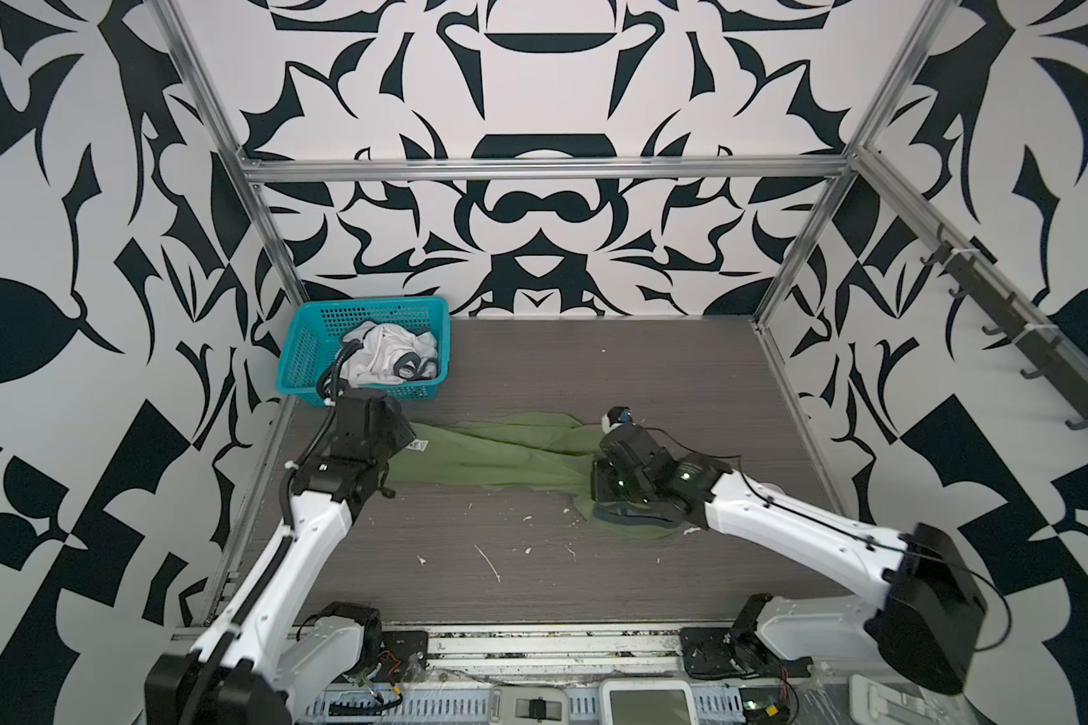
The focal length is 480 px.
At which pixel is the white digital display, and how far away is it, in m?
(632, 710), 0.670 m
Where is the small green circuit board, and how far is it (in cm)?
(766, 711), 71.1 cm
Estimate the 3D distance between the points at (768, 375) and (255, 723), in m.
1.138
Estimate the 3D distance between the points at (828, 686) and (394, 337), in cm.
96.3
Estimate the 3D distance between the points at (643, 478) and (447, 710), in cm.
46.2
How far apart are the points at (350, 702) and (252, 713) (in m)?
0.424
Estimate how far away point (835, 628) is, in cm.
52.8
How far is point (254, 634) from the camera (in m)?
0.414
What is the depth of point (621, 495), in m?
0.718
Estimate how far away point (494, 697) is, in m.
0.684
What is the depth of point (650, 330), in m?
1.229
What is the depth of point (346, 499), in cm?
53.6
